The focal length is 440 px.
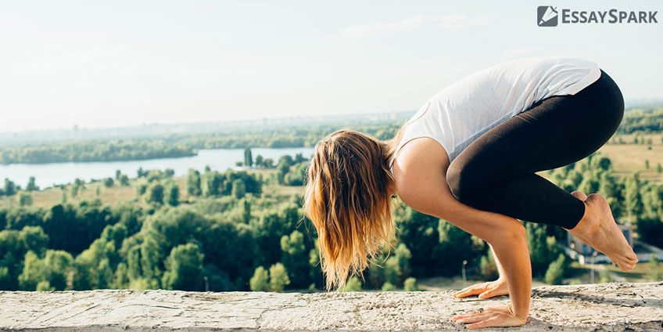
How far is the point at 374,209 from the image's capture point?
57.5 inches

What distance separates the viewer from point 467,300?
1534 mm

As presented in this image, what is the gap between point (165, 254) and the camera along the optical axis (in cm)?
1873

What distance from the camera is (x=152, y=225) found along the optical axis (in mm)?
19078

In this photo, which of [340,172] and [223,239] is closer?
[340,172]

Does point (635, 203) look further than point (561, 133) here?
Yes

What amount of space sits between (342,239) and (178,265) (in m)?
16.3

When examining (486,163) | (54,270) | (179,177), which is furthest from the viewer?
(179,177)

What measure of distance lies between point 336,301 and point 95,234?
81.2 ft

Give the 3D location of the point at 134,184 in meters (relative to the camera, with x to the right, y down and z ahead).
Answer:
(-17.58, 1.64, 39.75)

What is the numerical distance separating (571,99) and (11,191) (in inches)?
1624

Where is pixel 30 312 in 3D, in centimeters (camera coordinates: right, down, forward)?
(-103, 50, 152)

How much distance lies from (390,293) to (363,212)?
40 cm

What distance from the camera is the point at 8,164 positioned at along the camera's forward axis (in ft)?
173

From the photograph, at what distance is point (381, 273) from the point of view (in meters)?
16.3

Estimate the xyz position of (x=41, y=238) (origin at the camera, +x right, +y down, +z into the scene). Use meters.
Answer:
(-13.35, 3.32, 20.42)

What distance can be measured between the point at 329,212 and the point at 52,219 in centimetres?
2545

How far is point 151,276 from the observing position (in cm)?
1767

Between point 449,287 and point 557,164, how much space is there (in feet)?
51.4

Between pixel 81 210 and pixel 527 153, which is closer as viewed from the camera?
pixel 527 153

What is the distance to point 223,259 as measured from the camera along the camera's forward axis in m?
18.2

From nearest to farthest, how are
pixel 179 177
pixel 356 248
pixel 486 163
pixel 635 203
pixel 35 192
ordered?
pixel 486 163
pixel 356 248
pixel 635 203
pixel 35 192
pixel 179 177

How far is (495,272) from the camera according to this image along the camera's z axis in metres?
17.1
